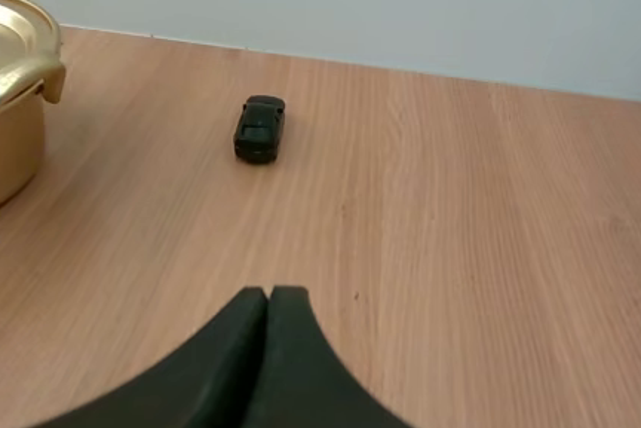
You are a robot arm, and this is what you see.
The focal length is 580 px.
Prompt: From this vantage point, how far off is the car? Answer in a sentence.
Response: I'd say 358 millimeters.

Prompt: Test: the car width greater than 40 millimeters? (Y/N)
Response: N

